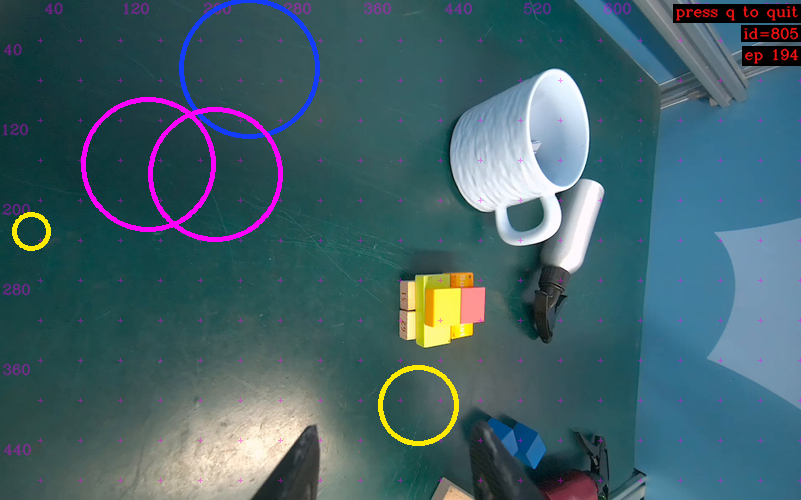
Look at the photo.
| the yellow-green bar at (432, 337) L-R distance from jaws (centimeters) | 3.5 to the right |
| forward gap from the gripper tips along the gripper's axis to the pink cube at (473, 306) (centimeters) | 15.3 |
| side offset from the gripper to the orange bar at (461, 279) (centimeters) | 6.6 to the right |
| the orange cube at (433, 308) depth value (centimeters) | 23.4 |
